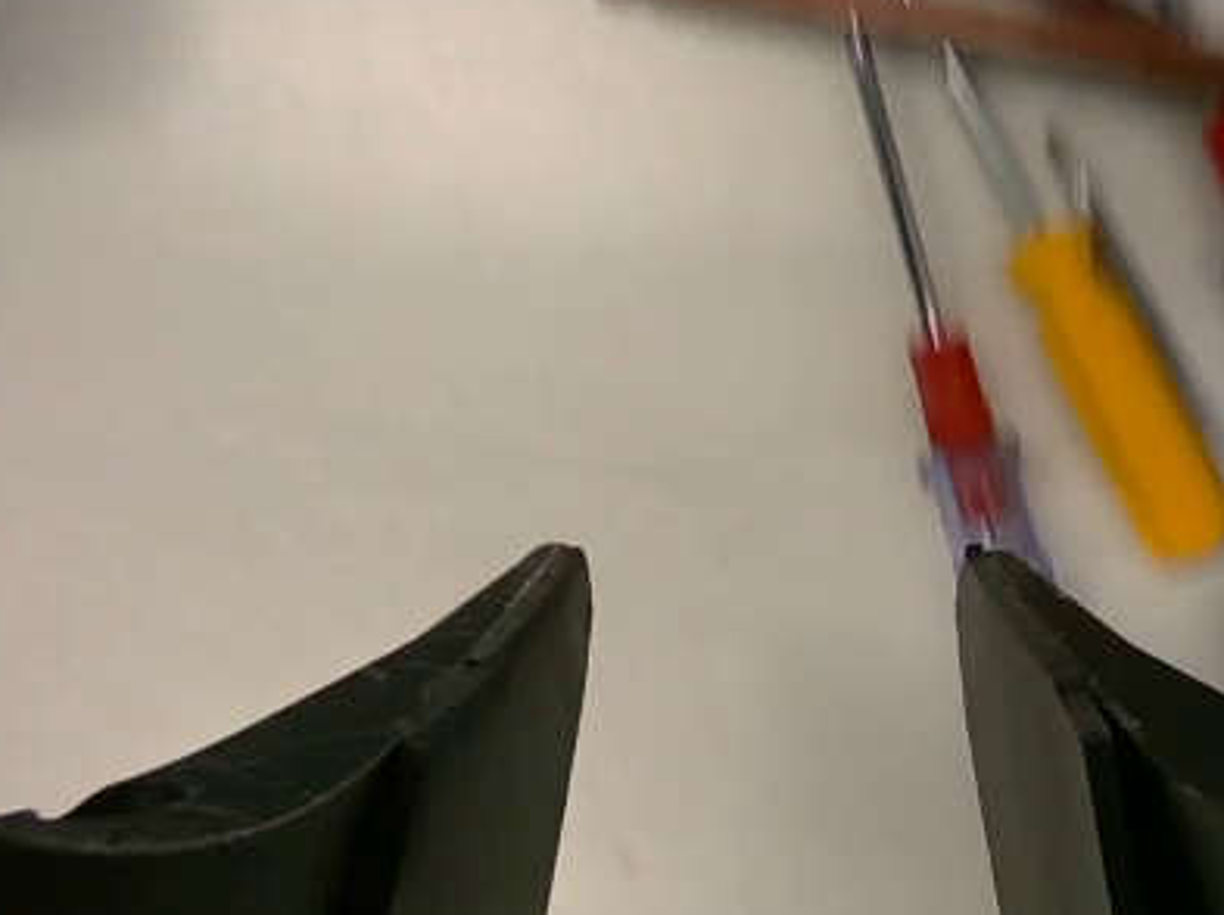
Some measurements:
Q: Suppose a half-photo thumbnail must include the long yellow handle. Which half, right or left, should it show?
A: right
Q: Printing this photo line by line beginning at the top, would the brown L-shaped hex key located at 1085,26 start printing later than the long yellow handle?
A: no
